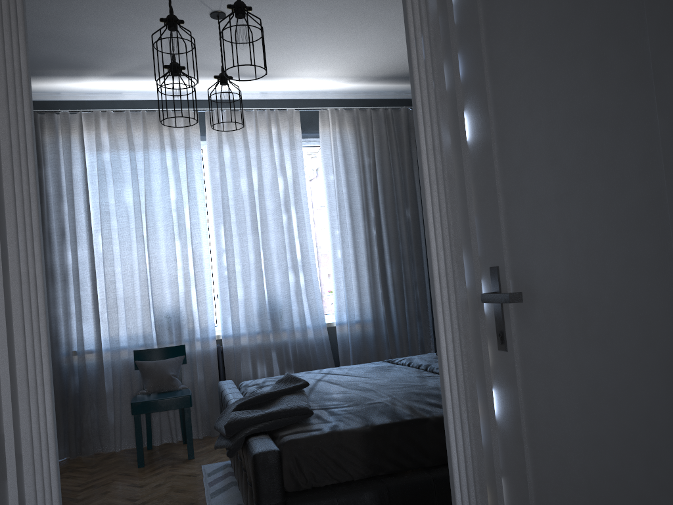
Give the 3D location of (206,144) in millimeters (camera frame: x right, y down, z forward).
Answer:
(-1214, -1087, 5424)

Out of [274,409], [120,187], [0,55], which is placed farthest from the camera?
[120,187]

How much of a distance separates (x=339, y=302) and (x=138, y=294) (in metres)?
1.72

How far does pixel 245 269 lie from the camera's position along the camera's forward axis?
5.01m

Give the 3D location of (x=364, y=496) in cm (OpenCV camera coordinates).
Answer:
(11, 93, 231)

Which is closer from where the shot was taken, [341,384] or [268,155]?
[341,384]

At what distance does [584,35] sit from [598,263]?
43 cm

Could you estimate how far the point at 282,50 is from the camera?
4477 millimetres

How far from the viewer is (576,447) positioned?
47.7 inches

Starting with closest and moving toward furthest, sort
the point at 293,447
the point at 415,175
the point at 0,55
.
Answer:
the point at 0,55 < the point at 293,447 < the point at 415,175

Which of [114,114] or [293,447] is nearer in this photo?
[293,447]

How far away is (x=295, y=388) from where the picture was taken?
9.52ft

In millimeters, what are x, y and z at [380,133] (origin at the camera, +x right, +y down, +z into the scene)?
(416, -1199, 5460)

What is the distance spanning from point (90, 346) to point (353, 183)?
263cm

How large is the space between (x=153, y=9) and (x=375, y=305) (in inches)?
117

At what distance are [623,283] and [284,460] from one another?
1674mm

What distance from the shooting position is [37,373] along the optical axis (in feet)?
4.27

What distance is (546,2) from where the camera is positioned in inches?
46.9

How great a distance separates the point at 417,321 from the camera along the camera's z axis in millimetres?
5382

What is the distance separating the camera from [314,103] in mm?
5542

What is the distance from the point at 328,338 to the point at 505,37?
4048mm

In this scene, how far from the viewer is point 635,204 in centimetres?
101

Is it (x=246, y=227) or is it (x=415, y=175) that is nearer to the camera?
(x=246, y=227)
